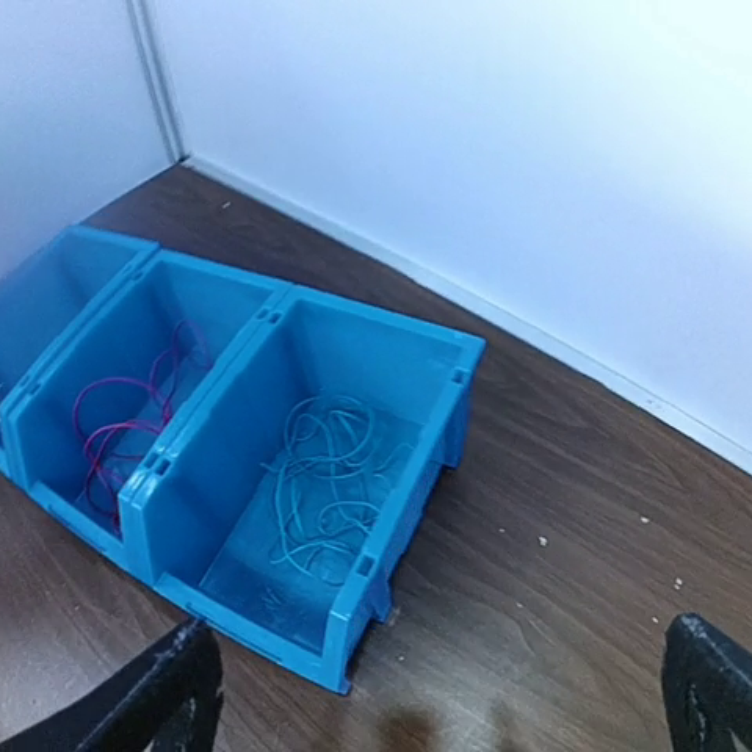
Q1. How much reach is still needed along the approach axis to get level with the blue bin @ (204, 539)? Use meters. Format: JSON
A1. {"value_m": 0.205}

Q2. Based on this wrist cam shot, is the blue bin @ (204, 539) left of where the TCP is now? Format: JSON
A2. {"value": true}

